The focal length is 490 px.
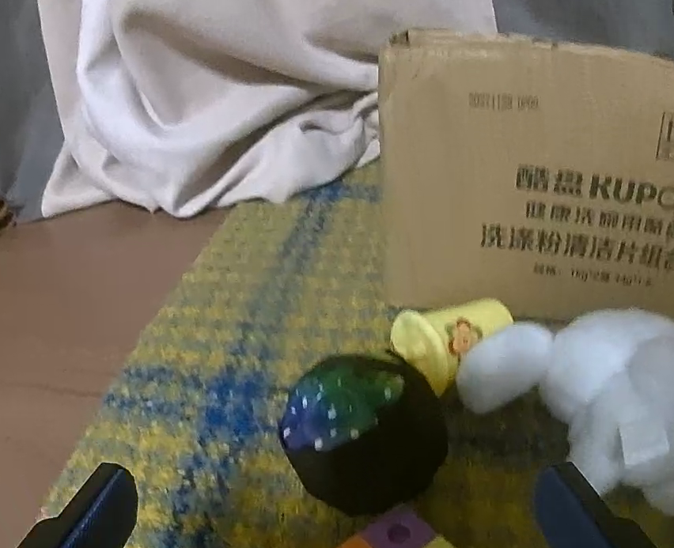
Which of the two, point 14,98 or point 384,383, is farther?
point 14,98

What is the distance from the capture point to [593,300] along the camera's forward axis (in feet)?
0.81

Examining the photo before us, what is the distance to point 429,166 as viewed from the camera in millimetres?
232

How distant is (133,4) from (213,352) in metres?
0.29

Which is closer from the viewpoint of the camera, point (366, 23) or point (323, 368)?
point (323, 368)

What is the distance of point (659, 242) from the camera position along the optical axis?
8.57 inches

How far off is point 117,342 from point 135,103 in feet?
0.74

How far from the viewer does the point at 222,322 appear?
291mm

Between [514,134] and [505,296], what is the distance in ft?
0.31

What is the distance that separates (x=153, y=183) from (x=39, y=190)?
0.26 m

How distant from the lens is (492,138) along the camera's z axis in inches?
8.51

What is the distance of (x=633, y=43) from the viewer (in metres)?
0.37

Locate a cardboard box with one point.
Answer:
[578, 179]

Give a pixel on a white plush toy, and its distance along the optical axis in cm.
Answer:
[617, 391], 15.7 cm

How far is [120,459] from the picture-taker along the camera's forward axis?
204 mm

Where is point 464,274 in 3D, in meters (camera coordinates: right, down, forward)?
(0.069, 0.000, 0.260)

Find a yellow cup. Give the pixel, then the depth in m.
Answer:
(447, 333), 0.214 m

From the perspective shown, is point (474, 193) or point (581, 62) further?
point (474, 193)

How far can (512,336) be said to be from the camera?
19.5 cm

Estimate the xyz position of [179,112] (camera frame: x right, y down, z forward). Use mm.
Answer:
(-144, -152, 420)
